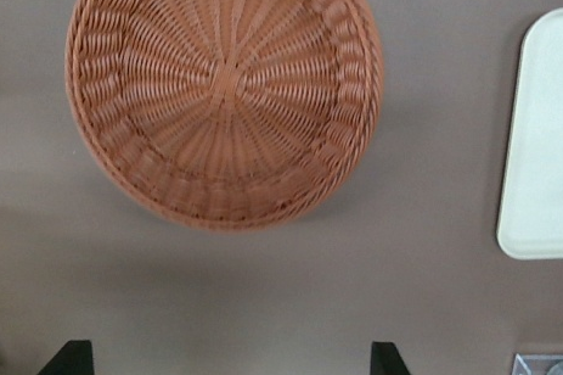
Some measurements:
Only counting the approach direction, the basket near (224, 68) is forward of the fingertip plane by 33.4 cm.
To reach the basket, the hand has to go left.
In the wrist camera frame, the gripper points at the basket by going up.
